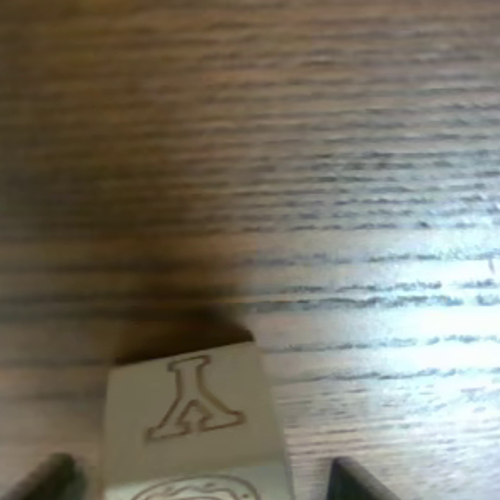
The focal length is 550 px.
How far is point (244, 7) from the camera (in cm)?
8.1
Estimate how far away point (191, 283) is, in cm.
10.4
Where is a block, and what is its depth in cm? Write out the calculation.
Position in the image: (196, 466)
Endpoints: (105, 480), (284, 448)
Apparent span = √((284 - 105)² + (480 - 448)²) = 182 px
True span ≈ 2.9 cm
Depth = focal length × true span / apparent span = 550 × 2.9 / 182 = 8.8 cm
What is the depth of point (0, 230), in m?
0.097
